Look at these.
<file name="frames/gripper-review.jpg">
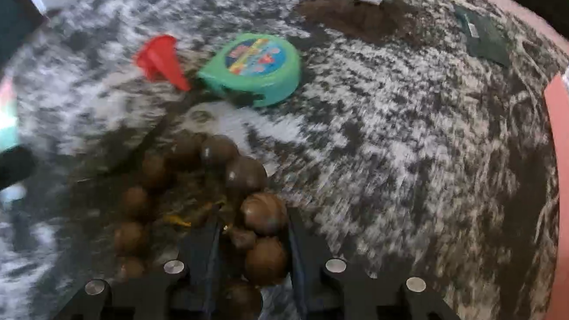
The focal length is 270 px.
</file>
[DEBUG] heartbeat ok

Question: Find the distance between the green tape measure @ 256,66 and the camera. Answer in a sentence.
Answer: That's 15.5 cm.

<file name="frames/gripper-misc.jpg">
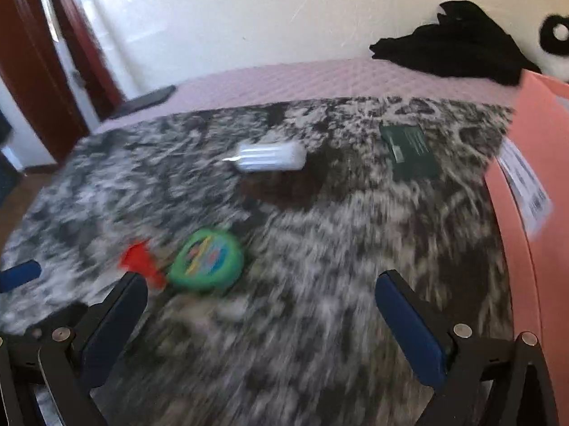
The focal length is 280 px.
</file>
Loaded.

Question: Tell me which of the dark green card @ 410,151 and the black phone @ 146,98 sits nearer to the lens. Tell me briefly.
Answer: The dark green card, by the look of it.

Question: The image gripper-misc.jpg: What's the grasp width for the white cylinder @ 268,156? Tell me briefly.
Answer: roughly 3.0 cm

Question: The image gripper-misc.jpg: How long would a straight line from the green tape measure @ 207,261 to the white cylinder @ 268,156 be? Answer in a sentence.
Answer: It comes to 12.2 cm.

